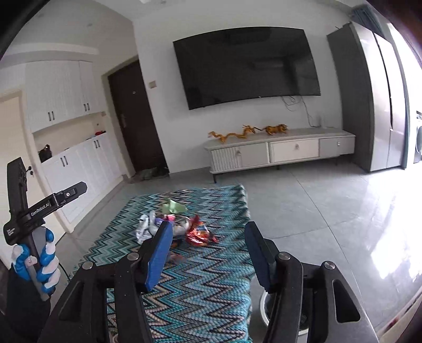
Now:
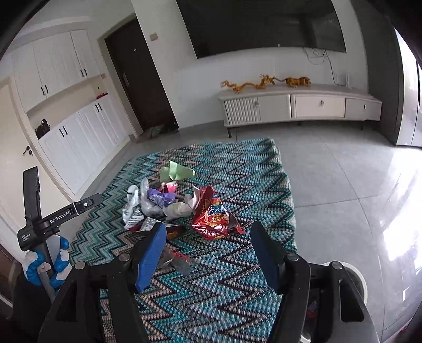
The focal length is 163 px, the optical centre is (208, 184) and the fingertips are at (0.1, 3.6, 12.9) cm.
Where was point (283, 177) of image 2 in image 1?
[244, 210]
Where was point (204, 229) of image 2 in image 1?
[194, 239]
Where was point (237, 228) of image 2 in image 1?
[214, 240]
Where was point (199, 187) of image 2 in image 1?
[190, 218]
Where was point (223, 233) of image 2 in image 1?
[206, 242]
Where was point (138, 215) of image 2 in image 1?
[148, 234]
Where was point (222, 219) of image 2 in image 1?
[204, 234]
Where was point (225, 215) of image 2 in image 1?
[207, 232]
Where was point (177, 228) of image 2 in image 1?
[176, 241]
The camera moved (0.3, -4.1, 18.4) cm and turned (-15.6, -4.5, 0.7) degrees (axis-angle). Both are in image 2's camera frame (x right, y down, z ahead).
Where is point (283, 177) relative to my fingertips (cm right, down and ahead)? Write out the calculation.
Match in image 1: (244, 210)
Lens distortion: too large to triangulate
Depth by eye ~ 31.1 cm
Right of the camera ~ 15.4 cm
Down from the camera ~ -1.4 cm
Offset = (right, down, depth) - fingertips = (15.4, -1.4, 31.1) - (0.1, 3.6, 12.9) = (15.3, -5.0, 18.2) cm
Between the fingers? no
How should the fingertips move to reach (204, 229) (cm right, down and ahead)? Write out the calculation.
Match in image 1: (194, 239)
Lens distortion: small
Corrected for the turn = (194, 239) rotated by (15.6, 4.5, -0.7) degrees = (208, 193)
Shift in y = 193 - 229 = -36 px
Pixels from centre = 193 - 184 = 9 px
Depth = (focal length * move down - pixels from centre * move ahead) / shift = (163 * (-4.1) - 9 * 18.4) / (-36) = (-668.3 - 165.6) / (-36) = -833.9 / (-36) = 23.2 cm
Right of the camera ~ -0.5 cm
Down from the camera ~ 6.7 cm
Offset = (right, down, depth) - fingertips = (-0.5, 6.7, 23.2) - (0.1, 3.6, 12.9) = (-0.6, 3.1, 10.3) cm
Between the fingers? no
